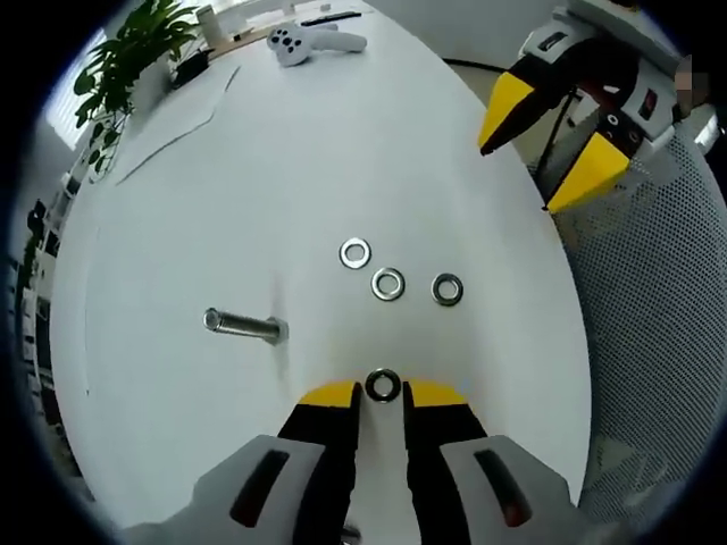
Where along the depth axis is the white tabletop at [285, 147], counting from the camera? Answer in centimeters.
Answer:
17.7 cm
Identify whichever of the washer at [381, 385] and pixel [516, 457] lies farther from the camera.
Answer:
The washer at [381, 385]
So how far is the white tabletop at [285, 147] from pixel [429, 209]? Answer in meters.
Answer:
0.135 m
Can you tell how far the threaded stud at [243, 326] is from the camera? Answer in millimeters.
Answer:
93 mm
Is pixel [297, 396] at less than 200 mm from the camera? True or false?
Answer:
True
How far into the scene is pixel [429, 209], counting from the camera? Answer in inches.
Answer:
6.0 in
